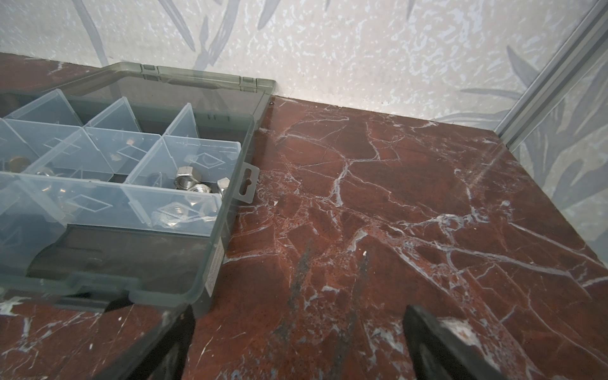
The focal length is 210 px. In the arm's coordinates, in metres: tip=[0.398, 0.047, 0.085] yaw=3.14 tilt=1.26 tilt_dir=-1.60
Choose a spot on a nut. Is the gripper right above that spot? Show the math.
Nut: at (188, 177)
Spot straight below the gripper: (285, 353)
Error right in the picture ~ -0.102 m
Error up in the picture ~ 0.133 m
Picture right, in the arm's axes = (cos(yaw), sin(yaw)) = (cos(3.14), sin(3.14)) = (-1.000, 0.002)
Picture up, in the arm's axes = (-sin(yaw), cos(yaw)) = (-0.002, -1.000)
Move = error right * picture right + error up * picture up = -0.102 * (-1.000, 0.002) + 0.133 * (-0.002, -1.000) = (0.102, -0.133) m
New position = tip + move = (0.398, 0.047) + (0.102, -0.133) = (0.500, -0.086) m
Length of the move = sqrt(0.102**2 + (-0.133)**2) = 0.168 m
Lined up (within 0.02 m)? 0.168 >= 0.02, so no
